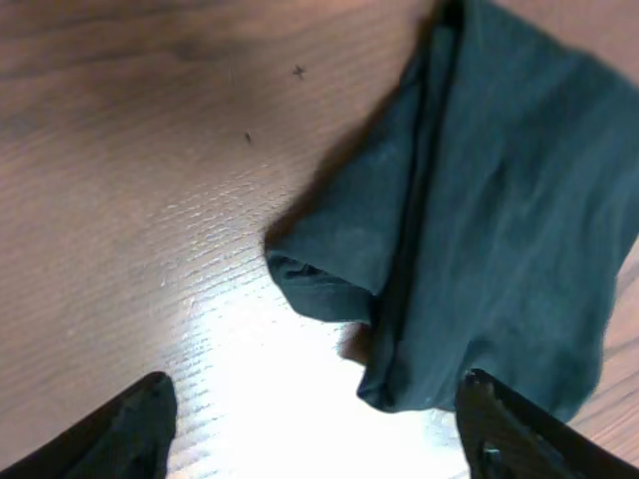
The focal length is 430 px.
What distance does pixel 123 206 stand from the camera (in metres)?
0.187

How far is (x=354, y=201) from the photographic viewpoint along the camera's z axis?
0.192 meters

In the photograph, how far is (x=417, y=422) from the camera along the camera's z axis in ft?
0.779

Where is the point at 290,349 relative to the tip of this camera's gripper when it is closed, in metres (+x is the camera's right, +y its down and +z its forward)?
(-0.013, 0.020, 0.119)

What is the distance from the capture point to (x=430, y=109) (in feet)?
0.635

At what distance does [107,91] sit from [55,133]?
2.8cm

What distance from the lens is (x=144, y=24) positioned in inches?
7.07

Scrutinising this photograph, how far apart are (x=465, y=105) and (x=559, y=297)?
109 mm

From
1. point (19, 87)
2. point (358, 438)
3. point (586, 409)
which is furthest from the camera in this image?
point (586, 409)

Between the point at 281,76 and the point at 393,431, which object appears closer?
the point at 281,76

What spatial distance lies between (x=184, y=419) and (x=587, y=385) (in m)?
0.206

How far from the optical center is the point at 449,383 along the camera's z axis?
0.202 m

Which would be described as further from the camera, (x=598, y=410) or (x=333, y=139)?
(x=598, y=410)

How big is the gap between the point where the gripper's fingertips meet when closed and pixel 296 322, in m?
0.118

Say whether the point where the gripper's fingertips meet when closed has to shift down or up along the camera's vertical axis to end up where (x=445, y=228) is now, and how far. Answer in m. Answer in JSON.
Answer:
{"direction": "up", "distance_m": 0.039}

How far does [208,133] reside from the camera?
191mm

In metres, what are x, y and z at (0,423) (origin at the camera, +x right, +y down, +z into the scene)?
(-0.140, 0.081, 0.187)

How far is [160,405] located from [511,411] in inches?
2.64

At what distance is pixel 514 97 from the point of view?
0.199 metres

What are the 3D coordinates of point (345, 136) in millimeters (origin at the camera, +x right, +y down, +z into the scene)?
(12, -49, 206)

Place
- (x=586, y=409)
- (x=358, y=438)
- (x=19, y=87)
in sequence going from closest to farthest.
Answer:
1. (x=19, y=87)
2. (x=358, y=438)
3. (x=586, y=409)

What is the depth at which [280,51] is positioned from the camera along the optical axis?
0.194 meters

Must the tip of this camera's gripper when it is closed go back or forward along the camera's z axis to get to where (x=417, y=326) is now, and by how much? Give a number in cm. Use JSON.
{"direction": "forward", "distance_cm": 9.1}

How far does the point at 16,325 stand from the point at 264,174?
4.92 inches

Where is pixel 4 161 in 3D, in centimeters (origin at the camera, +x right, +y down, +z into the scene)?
(-12.8, -3.2, 17.4)

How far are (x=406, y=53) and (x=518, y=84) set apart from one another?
0.176 ft

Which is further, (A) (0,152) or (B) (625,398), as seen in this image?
(B) (625,398)
